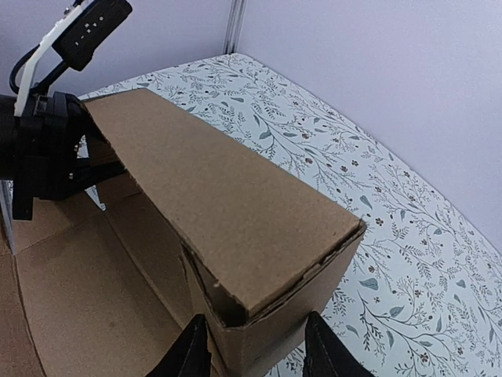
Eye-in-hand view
### sideways offset the box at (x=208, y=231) vs gripper
left: 13 mm

### What is the depth value of the box?
A: 70 mm B: 144 mm C: 294 mm
A: 70 mm

